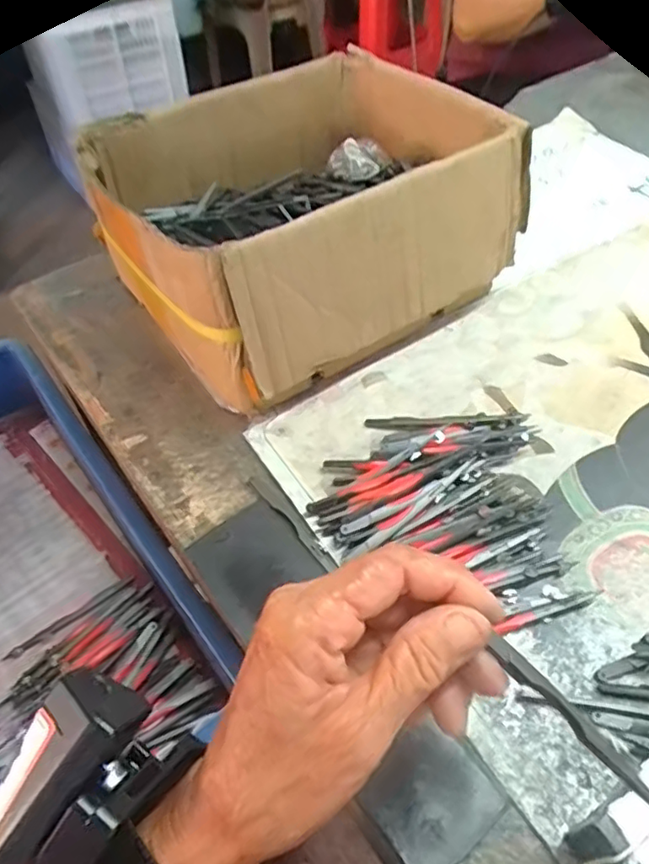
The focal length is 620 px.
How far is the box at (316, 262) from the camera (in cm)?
50.4
